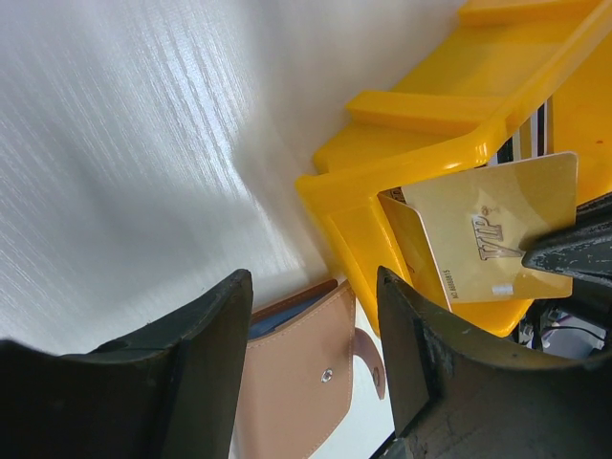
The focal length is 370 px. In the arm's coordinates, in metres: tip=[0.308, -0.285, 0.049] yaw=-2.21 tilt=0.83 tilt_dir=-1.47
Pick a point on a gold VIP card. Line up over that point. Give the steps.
Gold VIP card: pixel (483, 214)
Spot straight below the gripper: (267, 251)
Offset right in the image: about 0.052 m
Offset up in the image: about 0.025 m
Image right, in the arm's axes = (cos(yaw), sin(yaw)) = (cos(-2.21), sin(-2.21)) = (-0.597, -0.803)
Image up, in the arm's axes = (-sin(yaw), cos(yaw)) = (0.803, -0.597)
Move = offset right * image right + offset up * image up = 0.052 * (-0.597, -0.803) + 0.025 * (0.803, -0.597) = (-0.011, -0.057) m
Goal = tip + move = (0.308, -0.285) + (-0.011, -0.057) = (0.297, -0.342) m
Length of the move = sqrt((-0.011)^2 + (-0.057)^2) = 0.058 m
Lined up before moving (within 0.02 m)? 0.058 >= 0.02, so no
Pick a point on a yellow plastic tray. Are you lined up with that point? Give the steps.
Yellow plastic tray: pixel (514, 54)
Spot straight below the gripper: (267, 251)
Offset right in the image: about 0.091 m
Offset up in the image: about 0.084 m
Image right, in the arm's axes = (cos(yaw), sin(yaw)) = (cos(-2.21), sin(-2.21)) = (-0.597, -0.803)
Image up, in the arm's axes = (-sin(yaw), cos(yaw)) = (0.803, -0.597)
Move = offset right * image right + offset up * image up = 0.091 * (-0.597, -0.803) + 0.084 * (0.803, -0.597) = (0.013, -0.123) m
Goal = tip + move = (0.308, -0.285) + (0.013, -0.123) = (0.321, -0.408) m
Length of the move = sqrt(0.013^2 + (-0.123)^2) = 0.124 m
Lined up (within 0.02 m)? 0.124 >= 0.02, so no
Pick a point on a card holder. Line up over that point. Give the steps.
Card holder: pixel (296, 389)
Spot straight below the gripper: (267, 251)
Offset right in the image: about 0.006 m
Offset up in the image: about -0.077 m
Image right, in the arm's axes = (cos(yaw), sin(yaw)) = (cos(-2.21), sin(-2.21)) = (-0.597, -0.803)
Image up, in the arm's axes = (-sin(yaw), cos(yaw)) = (0.803, -0.597)
Move = offset right * image right + offset up * image up = 0.006 * (-0.597, -0.803) + (-0.077) * (0.803, -0.597) = (-0.065, 0.041) m
Goal = tip + move = (0.308, -0.285) + (-0.065, 0.041) = (0.243, -0.244) m
Length of the move = sqrt((-0.065)^2 + 0.041^2) = 0.077 m
Lined up before moving (within 0.02 m)? 0.077 >= 0.02, so no
